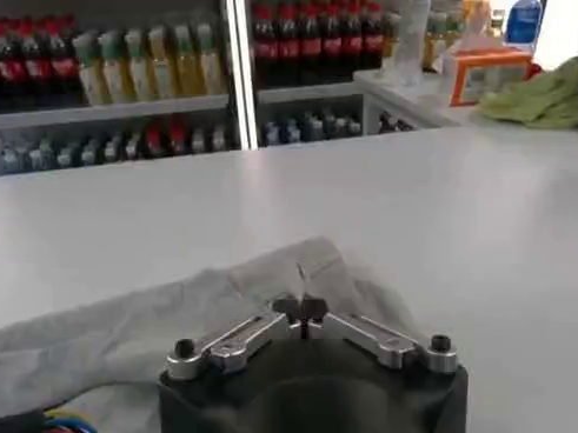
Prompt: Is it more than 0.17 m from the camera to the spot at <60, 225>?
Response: yes

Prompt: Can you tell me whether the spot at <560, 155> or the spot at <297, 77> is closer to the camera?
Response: the spot at <560, 155>

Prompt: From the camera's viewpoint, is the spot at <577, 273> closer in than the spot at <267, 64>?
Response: yes

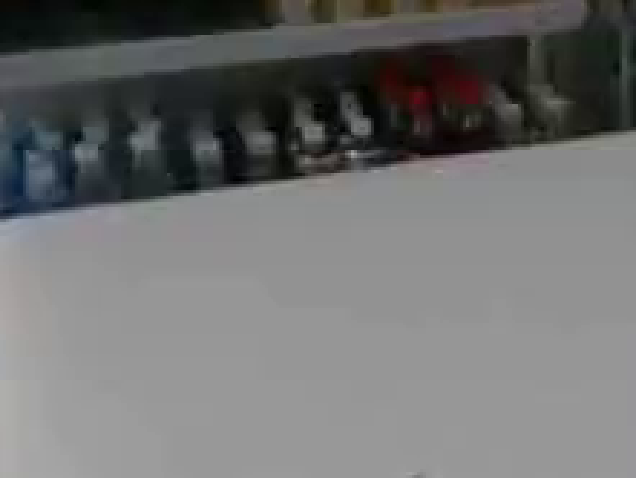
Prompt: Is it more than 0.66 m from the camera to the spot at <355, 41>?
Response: yes

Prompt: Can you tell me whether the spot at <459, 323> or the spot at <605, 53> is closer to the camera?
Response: the spot at <459, 323>

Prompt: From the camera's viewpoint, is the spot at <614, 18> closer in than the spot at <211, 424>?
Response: no

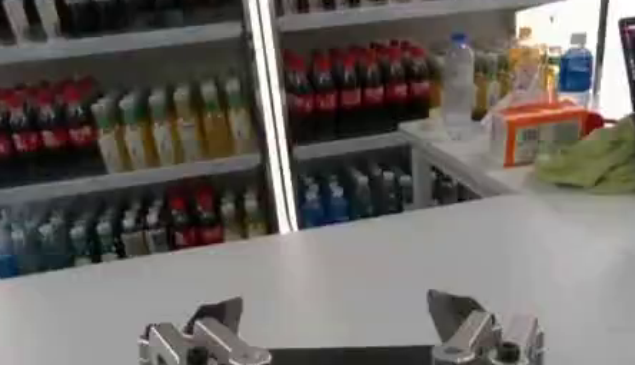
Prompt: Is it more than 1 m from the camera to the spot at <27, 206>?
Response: yes

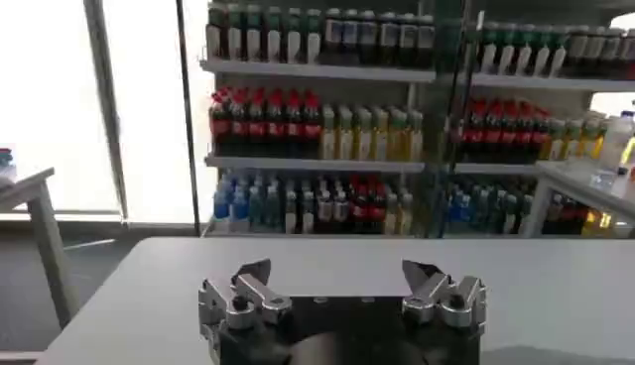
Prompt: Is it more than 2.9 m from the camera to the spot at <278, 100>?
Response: no

